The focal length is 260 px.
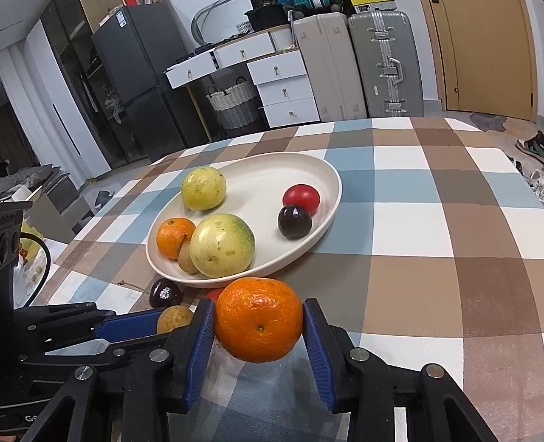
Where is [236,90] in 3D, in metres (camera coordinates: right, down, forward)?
(-0.320, -1.241, 2.234)

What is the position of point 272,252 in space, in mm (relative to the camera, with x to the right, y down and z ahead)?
(0, 32, 261)

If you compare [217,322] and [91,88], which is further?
[91,88]

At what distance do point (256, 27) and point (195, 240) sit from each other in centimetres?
245.9

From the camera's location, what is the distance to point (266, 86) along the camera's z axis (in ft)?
6.961

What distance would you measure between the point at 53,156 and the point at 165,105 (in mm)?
2409

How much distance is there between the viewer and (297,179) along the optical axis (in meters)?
0.356

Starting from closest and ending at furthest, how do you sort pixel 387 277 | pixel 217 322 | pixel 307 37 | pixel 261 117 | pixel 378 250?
1. pixel 217 322
2. pixel 387 277
3. pixel 378 250
4. pixel 307 37
5. pixel 261 117

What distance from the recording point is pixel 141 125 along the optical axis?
2659 millimetres

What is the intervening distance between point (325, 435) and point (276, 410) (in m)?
0.038

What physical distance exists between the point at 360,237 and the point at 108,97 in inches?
144.86

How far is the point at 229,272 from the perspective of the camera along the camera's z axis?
21.4 centimetres

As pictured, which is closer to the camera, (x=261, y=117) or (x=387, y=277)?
(x=387, y=277)

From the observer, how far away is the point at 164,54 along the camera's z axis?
2237 millimetres

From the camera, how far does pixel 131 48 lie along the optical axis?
1.998 metres

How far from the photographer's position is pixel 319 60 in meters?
1.812

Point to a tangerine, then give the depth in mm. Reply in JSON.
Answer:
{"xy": [258, 325], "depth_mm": 106}

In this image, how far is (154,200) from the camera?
0.479 metres
